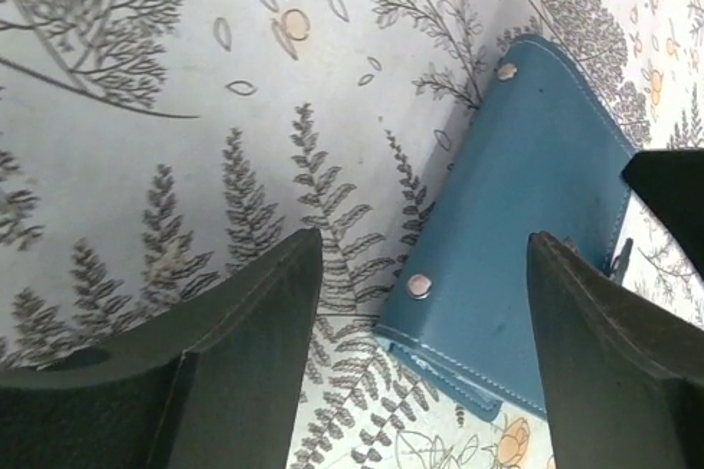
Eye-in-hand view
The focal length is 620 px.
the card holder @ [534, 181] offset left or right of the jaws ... 3 cm to the right
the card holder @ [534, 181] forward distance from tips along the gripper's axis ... 4 cm
